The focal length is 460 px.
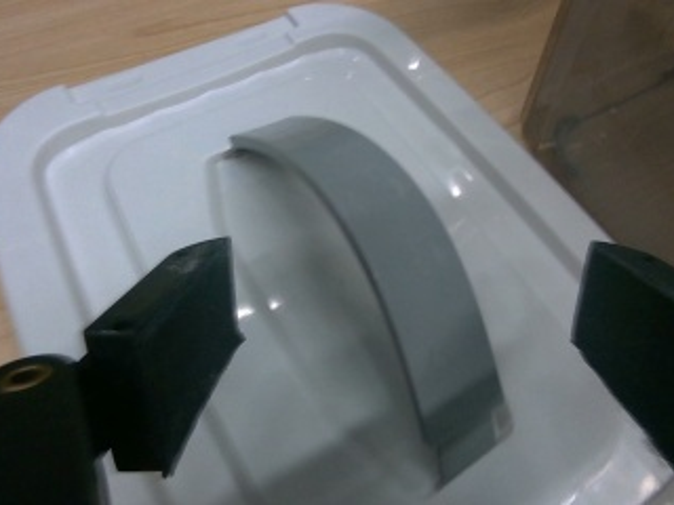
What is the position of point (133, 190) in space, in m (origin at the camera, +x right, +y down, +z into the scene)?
(-0.073, -0.022, 0.169)

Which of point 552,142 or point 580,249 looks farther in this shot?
point 552,142

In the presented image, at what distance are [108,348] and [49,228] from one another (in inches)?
4.51

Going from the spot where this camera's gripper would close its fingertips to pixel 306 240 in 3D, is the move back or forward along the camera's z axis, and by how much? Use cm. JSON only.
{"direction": "forward", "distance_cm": 4.8}

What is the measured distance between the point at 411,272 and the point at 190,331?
4.9 centimetres

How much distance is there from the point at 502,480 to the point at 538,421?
0.068ft

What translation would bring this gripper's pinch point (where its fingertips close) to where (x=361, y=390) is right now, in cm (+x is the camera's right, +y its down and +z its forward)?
(-0.9, 3.4, 2.5)

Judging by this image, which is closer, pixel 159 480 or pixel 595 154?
pixel 159 480

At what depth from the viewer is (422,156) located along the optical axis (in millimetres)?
179

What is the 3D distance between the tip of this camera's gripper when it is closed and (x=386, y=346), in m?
0.04

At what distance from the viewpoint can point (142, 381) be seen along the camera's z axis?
0.07 m

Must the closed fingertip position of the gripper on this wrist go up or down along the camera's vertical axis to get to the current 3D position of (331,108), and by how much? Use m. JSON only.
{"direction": "up", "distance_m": 0.067}

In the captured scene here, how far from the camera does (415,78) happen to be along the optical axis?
193 mm

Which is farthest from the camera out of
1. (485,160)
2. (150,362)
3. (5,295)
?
(485,160)

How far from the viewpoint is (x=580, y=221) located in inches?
6.40

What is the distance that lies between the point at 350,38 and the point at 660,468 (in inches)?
7.85

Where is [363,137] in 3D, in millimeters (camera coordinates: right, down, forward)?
(7, -31, 123)

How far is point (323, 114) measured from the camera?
0.19m

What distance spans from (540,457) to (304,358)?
0.07m

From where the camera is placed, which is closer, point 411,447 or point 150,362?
point 150,362

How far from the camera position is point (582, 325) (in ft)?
0.30

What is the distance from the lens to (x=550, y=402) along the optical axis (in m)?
0.14

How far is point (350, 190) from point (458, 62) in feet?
0.42

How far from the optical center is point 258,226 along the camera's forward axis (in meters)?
0.16

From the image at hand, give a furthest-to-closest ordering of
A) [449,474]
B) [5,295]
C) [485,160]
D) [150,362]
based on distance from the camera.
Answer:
[485,160]
[5,295]
[449,474]
[150,362]

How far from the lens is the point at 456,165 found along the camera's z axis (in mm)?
177

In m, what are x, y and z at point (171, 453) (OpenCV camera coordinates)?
(-0.026, 0.032, 0.075)
